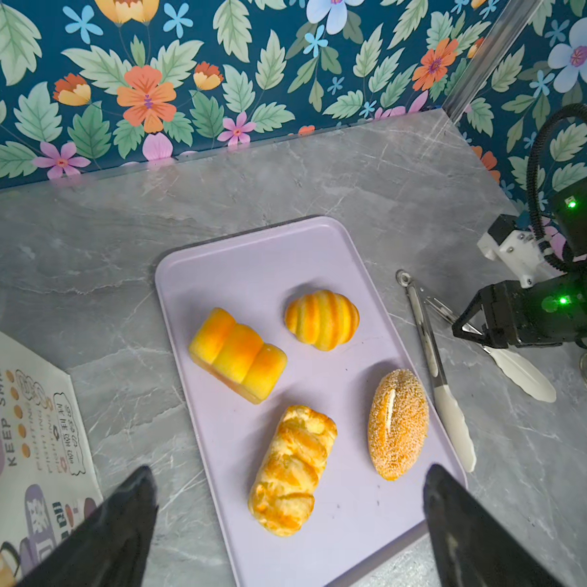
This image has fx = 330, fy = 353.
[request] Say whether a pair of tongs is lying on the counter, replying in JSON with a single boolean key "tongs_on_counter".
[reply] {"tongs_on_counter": true}
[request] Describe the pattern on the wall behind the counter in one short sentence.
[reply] The wall has a pattern of colourful flowers and green leaves on a dark blue background.
[request] What is the lateral distance, with direction, from the gripper tips to the blocky loaf at (237,356)? (Unit: cm) Round it. Positive means left.
[reply] +6
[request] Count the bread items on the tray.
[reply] Four
